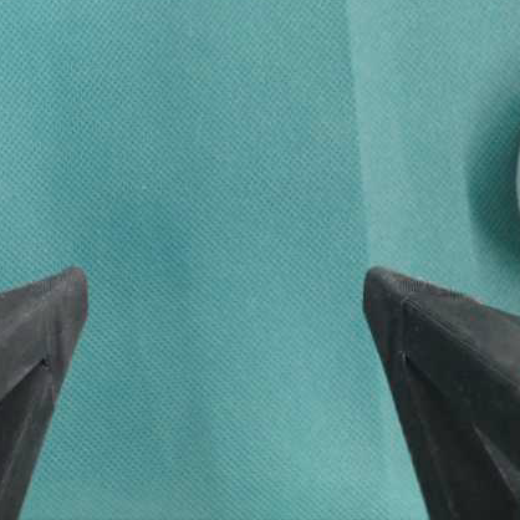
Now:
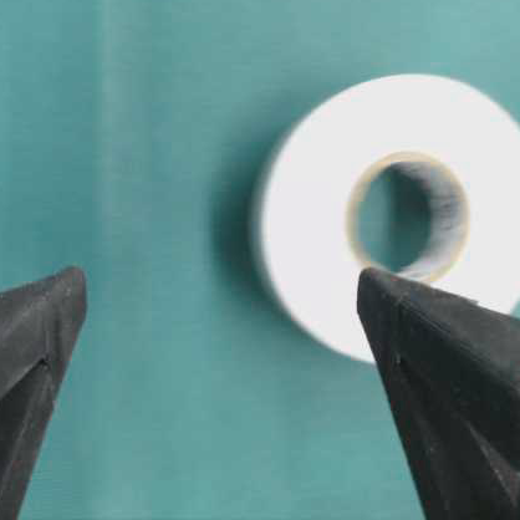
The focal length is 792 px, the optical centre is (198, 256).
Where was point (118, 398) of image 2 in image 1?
hidden
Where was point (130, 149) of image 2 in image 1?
[385, 125]
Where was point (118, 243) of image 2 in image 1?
[381, 220]
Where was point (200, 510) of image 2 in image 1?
hidden
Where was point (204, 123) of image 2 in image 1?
[459, 91]
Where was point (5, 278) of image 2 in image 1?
[272, 264]
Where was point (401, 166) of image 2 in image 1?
out of view
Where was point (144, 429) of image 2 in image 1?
hidden
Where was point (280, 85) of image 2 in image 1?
out of view
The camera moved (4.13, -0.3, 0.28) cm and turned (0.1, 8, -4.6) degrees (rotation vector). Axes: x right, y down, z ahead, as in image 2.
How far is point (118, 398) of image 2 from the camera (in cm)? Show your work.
In image 1: hidden, so can't triangulate
Depth ~ 21.5 cm
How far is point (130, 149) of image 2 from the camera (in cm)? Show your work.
In image 1: (385, 125)
Lens distortion: small
Without the rotation = (385, 125) rotated by (-0.1, -8, 4.6) degrees = (281, 140)
Shift in x = 281 - 130 = 151 px
Pixels from centre = 281 - 198 = 83 px
Depth = (focal length * move right - pixels from centre * move ahead) / shift = (792 * 4.13 - 83 * 0.28) / 151 = (3270.96 - 23.24) / 151 = 3247.72 / 151 = 21.5 cm
